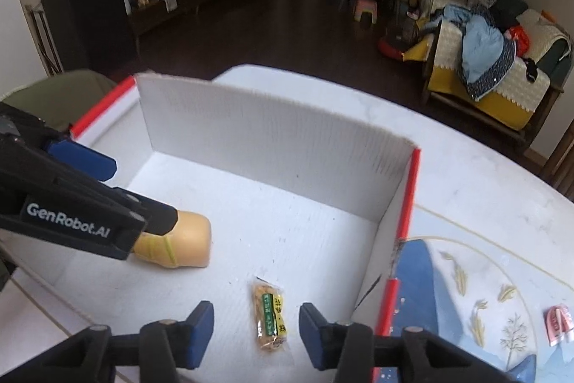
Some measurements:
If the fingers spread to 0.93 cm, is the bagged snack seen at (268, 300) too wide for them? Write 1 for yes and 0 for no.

1

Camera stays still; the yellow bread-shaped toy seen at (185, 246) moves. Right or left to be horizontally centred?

right

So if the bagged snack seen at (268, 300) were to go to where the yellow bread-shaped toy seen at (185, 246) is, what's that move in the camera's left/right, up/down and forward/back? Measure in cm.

left 6.7 cm, then up 4.3 cm, then forward 0.3 cm

